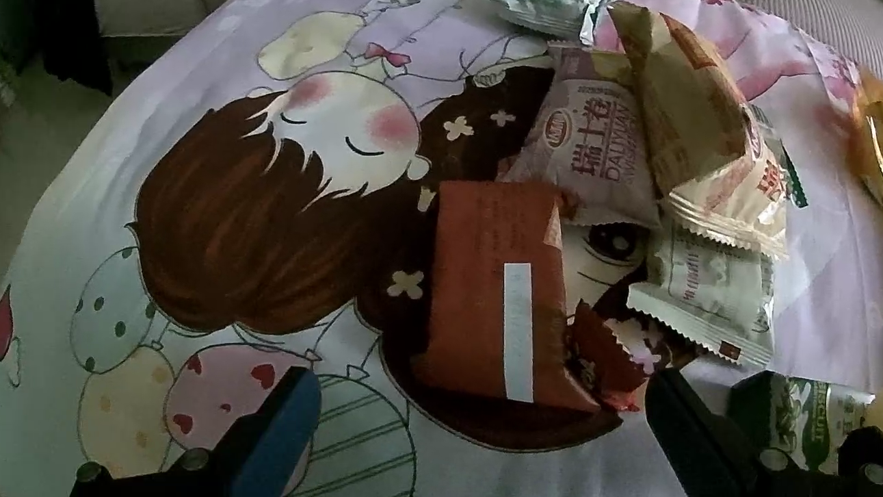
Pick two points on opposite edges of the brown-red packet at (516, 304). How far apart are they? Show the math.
True size ≈ 7.1 cm
Edge pixels: (502, 399), (535, 181)
Apparent size = sqrt((535 - 502)^2 + (399 - 181)^2) = 220 px
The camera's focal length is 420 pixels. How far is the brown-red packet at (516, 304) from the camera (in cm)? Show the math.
Depth = focal length * true size / apparent size = 420 * 7.1 / 220 = 13.6 cm
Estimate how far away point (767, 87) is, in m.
0.21
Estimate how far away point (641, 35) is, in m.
0.13
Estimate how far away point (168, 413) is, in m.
0.12
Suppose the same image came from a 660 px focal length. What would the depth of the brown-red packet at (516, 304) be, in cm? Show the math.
Depth = focal length * true size / apparent size = 660 * 7.1 / 220 = 21.3 cm
